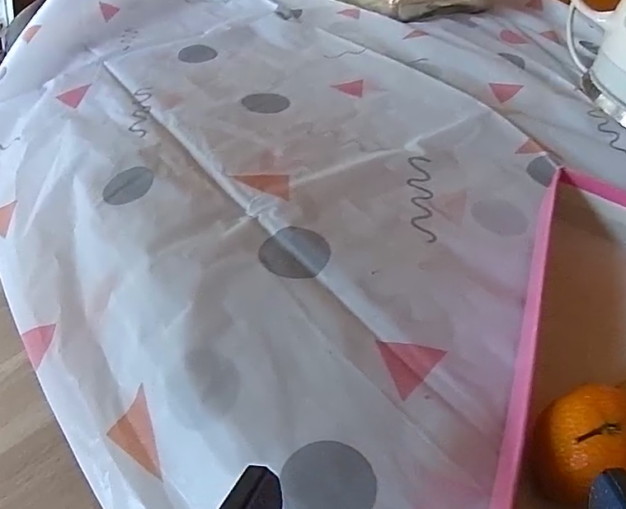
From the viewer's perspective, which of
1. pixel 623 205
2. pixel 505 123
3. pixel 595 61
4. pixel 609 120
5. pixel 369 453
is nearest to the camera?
pixel 369 453

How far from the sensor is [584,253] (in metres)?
0.227

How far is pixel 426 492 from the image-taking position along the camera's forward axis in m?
0.143

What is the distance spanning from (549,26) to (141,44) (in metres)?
0.430

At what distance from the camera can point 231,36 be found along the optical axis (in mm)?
404

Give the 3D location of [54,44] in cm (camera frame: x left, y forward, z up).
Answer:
(22.8, 36.8, 18.3)

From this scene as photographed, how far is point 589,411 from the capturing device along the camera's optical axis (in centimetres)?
12.8

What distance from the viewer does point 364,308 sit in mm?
196

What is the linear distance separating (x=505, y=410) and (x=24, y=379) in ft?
0.668

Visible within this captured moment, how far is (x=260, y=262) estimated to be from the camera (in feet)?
0.693

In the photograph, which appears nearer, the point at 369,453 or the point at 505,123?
the point at 369,453

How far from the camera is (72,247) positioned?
0.753 ft

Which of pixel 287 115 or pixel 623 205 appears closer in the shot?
pixel 623 205

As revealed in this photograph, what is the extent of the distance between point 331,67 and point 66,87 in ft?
0.655

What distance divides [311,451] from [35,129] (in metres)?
0.285

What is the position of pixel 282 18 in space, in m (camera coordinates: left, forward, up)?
(0.038, 0.436, 0.218)

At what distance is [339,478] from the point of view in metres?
0.147

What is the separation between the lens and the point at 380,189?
0.255 m

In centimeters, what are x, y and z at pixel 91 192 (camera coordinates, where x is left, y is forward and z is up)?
(11.8, 24.9, 3.5)

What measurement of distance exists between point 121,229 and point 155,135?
3.05 inches

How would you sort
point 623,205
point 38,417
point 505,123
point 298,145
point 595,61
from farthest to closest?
point 595,61 → point 505,123 → point 298,145 → point 623,205 → point 38,417

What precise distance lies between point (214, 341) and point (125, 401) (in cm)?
4.3

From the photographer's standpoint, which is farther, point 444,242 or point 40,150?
point 40,150
